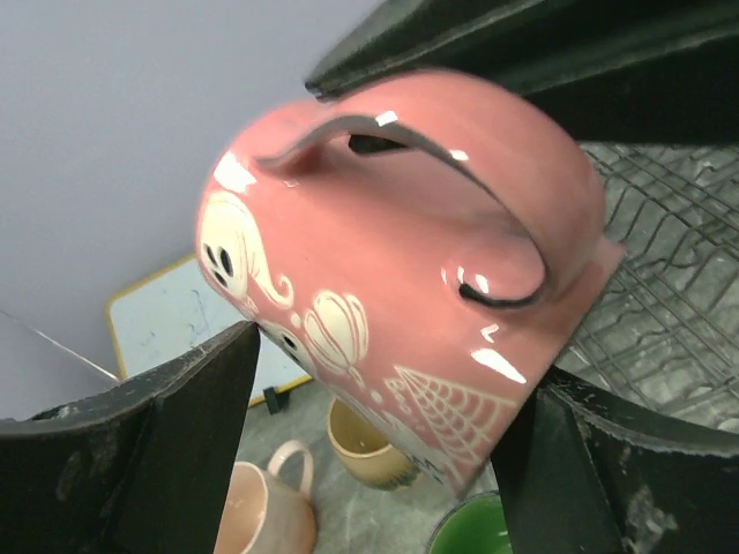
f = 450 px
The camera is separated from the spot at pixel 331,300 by 10.9 cm.
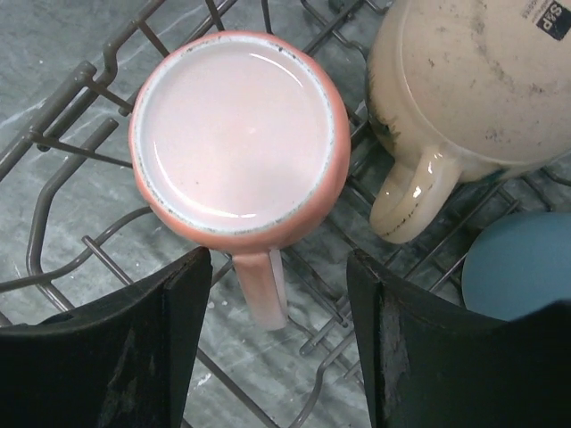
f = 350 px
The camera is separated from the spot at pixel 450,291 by 21.8 cm.
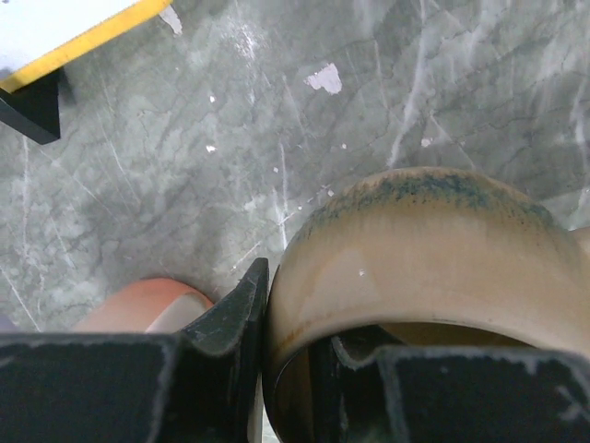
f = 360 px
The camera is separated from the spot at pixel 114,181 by 19.6 cm.
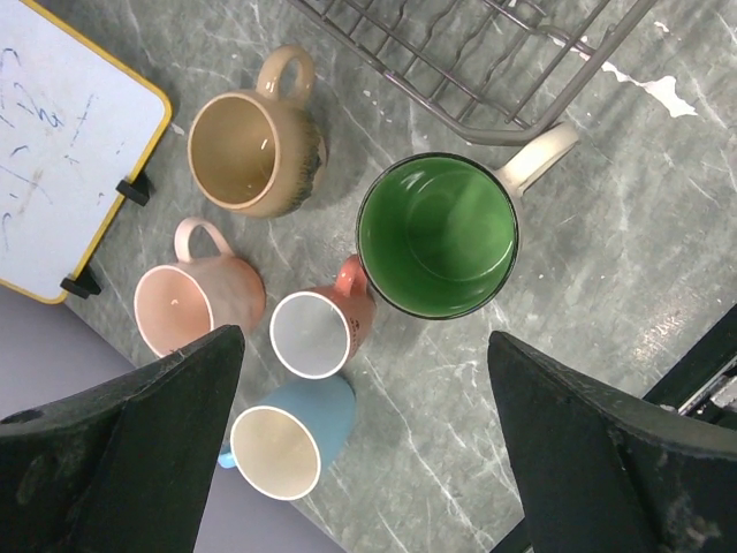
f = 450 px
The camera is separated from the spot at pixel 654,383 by 34.6 cm.
